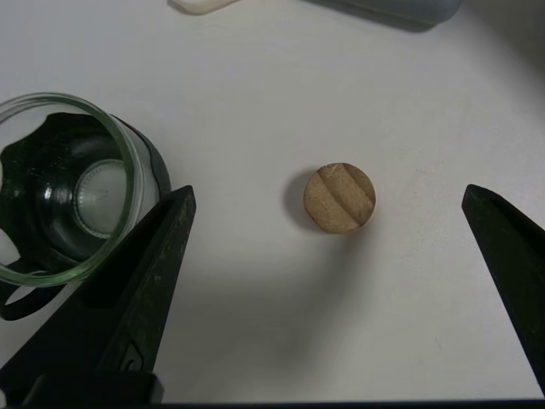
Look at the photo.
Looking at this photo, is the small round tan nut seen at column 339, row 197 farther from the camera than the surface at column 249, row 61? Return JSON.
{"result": false}
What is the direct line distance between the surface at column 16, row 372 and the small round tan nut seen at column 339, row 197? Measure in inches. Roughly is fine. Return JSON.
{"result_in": 5}
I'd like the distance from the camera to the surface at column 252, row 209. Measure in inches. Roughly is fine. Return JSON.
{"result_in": 8}
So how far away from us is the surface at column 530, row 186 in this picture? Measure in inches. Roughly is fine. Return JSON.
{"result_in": 7}
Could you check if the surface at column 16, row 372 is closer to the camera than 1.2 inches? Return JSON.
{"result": false}
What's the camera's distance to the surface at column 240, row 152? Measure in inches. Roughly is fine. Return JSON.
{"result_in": 8}
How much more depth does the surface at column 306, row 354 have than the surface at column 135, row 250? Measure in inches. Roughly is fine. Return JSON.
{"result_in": 4}
